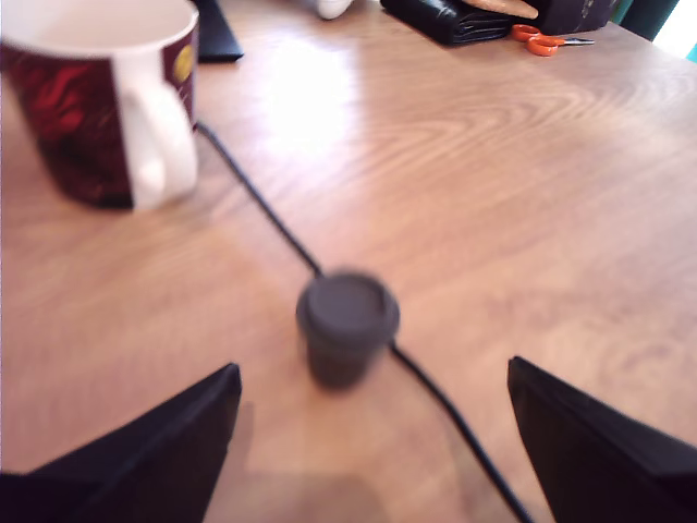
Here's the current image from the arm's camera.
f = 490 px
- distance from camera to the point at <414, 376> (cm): 21.6
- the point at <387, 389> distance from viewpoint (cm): 20.9
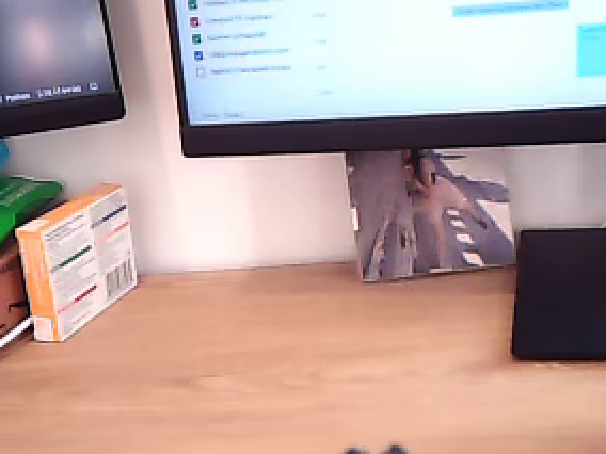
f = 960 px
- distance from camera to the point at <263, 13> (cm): 52.6
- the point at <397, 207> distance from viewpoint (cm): 63.8
